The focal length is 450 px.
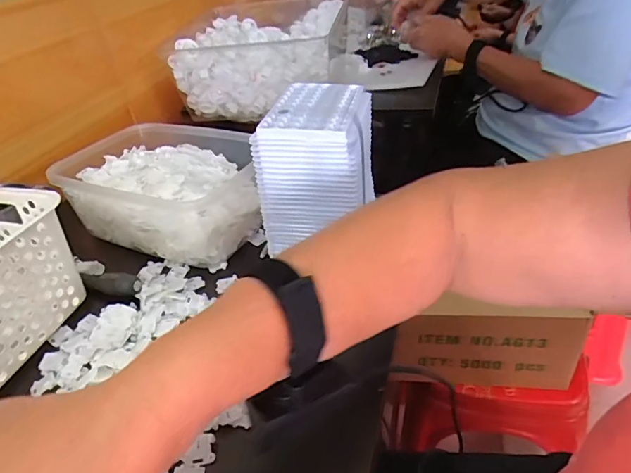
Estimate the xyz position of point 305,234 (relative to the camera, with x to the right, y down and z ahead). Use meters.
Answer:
(-0.010, -0.002, 0.462)

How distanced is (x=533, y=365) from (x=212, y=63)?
69.3 centimetres

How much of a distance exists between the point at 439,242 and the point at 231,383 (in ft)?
0.488

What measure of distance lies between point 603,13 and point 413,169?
58.6cm

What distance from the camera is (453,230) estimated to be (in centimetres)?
28.1

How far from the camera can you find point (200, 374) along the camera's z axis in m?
0.220

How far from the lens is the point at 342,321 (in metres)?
0.260

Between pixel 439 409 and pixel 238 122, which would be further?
pixel 238 122

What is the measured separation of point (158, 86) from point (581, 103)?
730 millimetres

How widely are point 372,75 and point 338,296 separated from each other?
2.599 feet

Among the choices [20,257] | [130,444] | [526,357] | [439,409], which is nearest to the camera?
[130,444]

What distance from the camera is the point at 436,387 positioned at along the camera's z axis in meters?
0.694

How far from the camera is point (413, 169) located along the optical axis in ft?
4.032

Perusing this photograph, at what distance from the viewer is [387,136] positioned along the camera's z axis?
3.680ft

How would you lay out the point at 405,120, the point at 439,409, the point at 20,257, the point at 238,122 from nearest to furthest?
the point at 20,257 < the point at 439,409 < the point at 238,122 < the point at 405,120

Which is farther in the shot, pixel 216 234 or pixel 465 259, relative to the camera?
pixel 216 234

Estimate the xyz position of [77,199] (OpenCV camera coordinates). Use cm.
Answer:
(-27.2, -4.2, 51.2)

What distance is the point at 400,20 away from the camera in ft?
3.219

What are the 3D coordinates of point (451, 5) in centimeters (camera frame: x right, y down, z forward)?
(36.4, -61.9, 120.4)

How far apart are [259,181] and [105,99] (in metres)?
0.463

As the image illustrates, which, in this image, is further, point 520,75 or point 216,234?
point 520,75

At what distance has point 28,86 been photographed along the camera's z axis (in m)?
0.609

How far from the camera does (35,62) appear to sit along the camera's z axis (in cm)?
60.4
